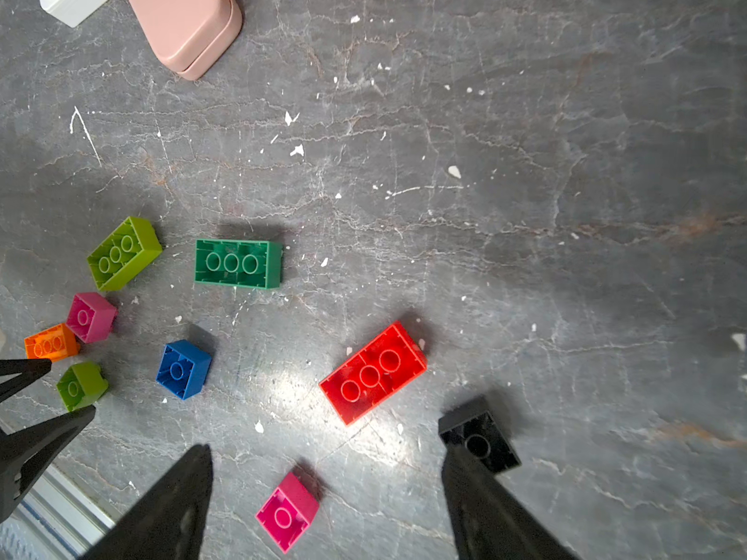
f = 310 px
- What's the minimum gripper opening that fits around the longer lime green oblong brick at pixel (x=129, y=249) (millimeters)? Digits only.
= 40
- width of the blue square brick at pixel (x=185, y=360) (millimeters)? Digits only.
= 39
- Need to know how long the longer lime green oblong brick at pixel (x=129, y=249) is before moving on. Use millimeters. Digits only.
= 70
